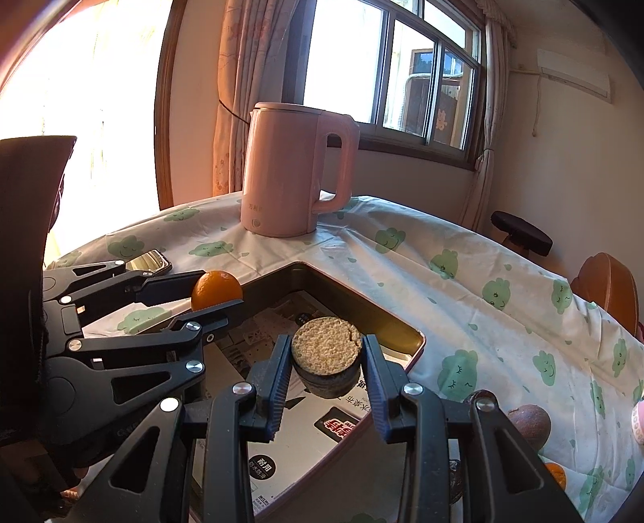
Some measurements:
The dark cut fruit at 326,356 or point 248,254: which one is farther away from the camera?
Answer: point 248,254
What's the camera's distance to point 497,215?
Answer: 1.580 m
Does point 488,316 lie beyond 0.2 m of the camera? (yes/no)
Answer: yes
Give me the difference in range between point 475,192 and point 221,362, the first being farther.
Answer: 1.638 m
